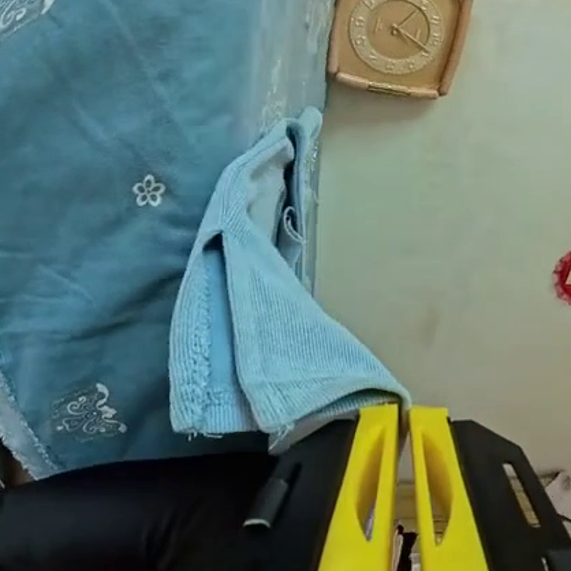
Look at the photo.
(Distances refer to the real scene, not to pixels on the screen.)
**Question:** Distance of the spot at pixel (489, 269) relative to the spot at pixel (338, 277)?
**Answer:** 68 centimetres

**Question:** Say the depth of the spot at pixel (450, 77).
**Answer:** 124 centimetres

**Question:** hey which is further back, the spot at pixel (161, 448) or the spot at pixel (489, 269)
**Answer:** the spot at pixel (489, 269)

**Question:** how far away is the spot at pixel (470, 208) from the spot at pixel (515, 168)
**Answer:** 25 centimetres

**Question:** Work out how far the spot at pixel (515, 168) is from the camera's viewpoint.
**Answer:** 137 centimetres

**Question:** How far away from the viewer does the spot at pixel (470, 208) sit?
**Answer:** 148 centimetres

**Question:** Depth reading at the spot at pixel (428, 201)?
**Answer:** 150 centimetres

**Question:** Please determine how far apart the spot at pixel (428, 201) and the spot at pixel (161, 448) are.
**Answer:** 135 centimetres

